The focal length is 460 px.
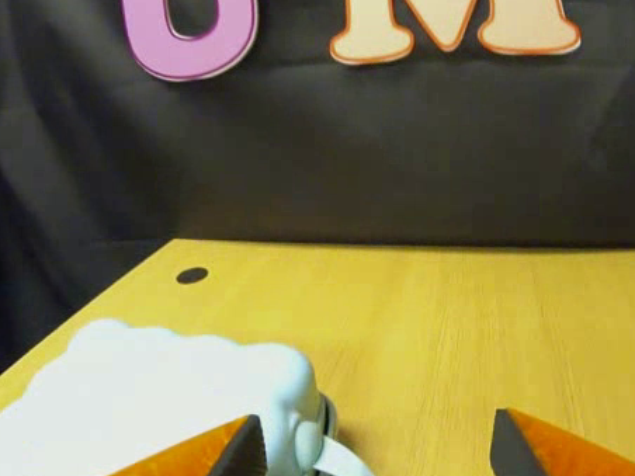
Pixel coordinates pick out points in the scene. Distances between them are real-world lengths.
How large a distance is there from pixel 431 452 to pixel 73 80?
32.91 inches

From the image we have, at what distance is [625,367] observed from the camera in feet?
1.156

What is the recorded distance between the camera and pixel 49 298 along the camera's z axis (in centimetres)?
90.3

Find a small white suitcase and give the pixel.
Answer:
(136, 403)

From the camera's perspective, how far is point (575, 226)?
2.036 ft

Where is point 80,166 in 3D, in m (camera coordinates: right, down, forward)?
(-0.463, -0.153, 0.778)

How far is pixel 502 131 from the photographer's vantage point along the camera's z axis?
58.0 cm

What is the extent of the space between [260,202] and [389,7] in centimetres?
39.7

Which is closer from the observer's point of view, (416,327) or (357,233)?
(416,327)

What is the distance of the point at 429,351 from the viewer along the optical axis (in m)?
0.438

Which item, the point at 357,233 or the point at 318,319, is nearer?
the point at 318,319

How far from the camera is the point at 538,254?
60.1 cm

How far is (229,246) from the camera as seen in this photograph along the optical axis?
2.483ft

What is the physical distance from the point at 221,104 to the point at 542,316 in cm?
56.6

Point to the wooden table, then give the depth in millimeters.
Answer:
(566, 340), 412 millimeters

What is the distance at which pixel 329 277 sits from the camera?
617 mm

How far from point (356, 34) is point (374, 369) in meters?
0.488

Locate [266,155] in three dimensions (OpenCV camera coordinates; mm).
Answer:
(-82, -146, 689)
